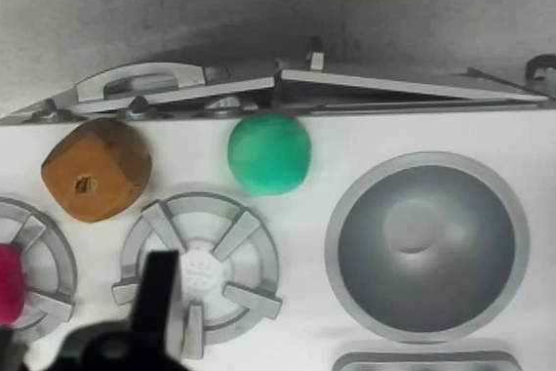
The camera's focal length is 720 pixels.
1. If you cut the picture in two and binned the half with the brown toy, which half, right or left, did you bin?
left
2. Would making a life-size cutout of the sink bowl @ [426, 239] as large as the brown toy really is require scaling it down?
yes
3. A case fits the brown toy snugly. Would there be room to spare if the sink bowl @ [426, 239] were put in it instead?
no
